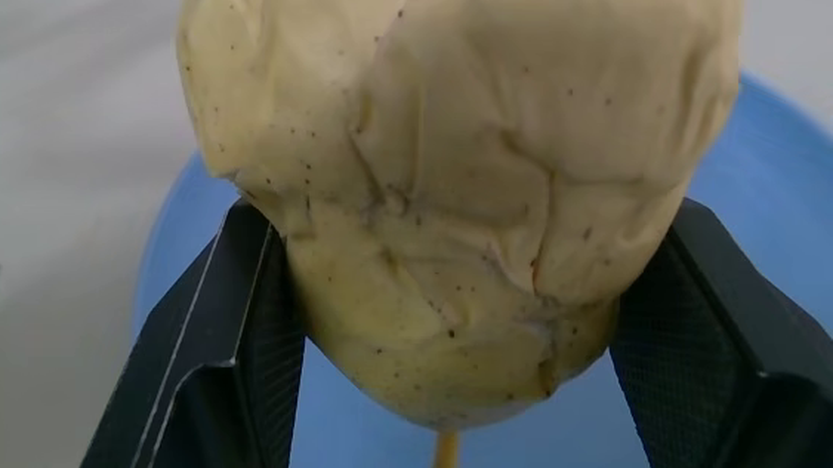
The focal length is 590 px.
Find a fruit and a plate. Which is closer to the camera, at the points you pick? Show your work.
Fruit: pixel (462, 97), depth ~ 5.3 cm
Plate: pixel (774, 199), depth ~ 17.1 cm
Comparison: 5.3 < 17.1
Answer: fruit
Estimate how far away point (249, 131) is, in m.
0.062
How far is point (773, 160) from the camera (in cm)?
17.7
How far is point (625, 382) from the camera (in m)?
0.076
